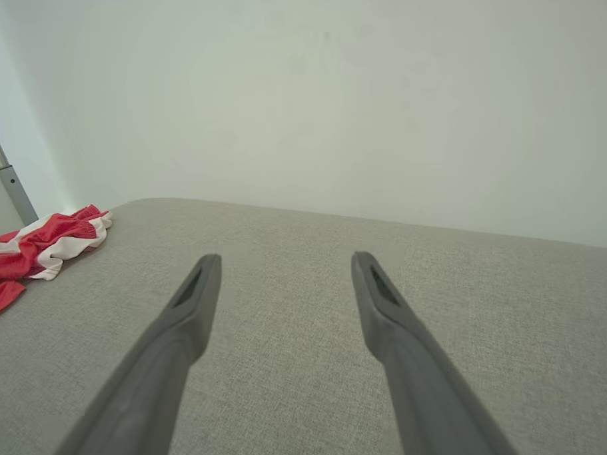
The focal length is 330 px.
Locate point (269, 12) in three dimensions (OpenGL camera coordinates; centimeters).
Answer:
(-5.9, 37.2, -58.7)

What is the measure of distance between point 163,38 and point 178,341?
31.29 inches

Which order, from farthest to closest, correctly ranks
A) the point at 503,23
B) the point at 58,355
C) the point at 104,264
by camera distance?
the point at 503,23, the point at 104,264, the point at 58,355

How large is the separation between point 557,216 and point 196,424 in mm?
583

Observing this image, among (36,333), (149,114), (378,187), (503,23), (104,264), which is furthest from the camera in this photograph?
(149,114)

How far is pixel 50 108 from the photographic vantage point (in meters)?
0.95

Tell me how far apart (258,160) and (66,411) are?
57.2cm

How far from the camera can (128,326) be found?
0.28 metres

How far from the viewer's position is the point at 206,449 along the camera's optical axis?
185 millimetres

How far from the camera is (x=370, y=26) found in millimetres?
528

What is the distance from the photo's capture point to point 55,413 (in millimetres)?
218

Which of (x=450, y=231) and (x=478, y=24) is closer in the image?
(x=450, y=231)

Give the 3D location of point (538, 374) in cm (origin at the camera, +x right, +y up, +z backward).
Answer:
(15.4, -9.6, -20.3)

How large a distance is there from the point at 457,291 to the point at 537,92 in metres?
0.36

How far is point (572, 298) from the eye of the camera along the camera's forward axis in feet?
0.87

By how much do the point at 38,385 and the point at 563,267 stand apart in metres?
0.48

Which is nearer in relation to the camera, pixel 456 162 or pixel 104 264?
pixel 104 264

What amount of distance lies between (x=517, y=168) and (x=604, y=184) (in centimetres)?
11.8

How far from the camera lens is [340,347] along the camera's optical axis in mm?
240

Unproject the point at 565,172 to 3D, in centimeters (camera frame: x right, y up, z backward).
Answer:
(39.1, 8.3, -48.6)

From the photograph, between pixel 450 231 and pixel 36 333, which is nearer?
pixel 36 333

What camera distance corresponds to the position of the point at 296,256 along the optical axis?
14.16 inches

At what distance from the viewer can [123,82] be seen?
31.17 inches
